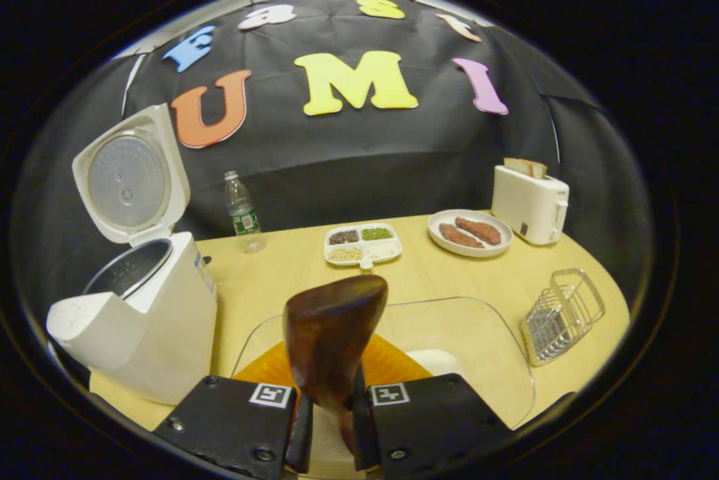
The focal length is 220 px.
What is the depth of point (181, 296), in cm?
19.7
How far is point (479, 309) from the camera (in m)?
0.247
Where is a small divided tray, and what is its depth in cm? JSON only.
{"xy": [368, 252], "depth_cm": 42.8}
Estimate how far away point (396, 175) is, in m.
0.608
